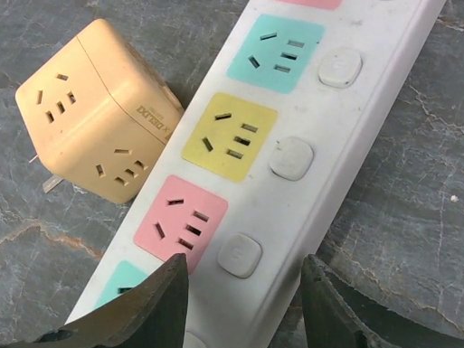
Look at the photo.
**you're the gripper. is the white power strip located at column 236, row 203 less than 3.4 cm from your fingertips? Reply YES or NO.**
YES

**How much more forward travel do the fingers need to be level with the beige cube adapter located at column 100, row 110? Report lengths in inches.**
2.1 in more.

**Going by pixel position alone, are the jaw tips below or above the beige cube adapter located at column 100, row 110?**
In the shot, the jaw tips are below the beige cube adapter located at column 100, row 110.

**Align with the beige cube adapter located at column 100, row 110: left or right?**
Left!

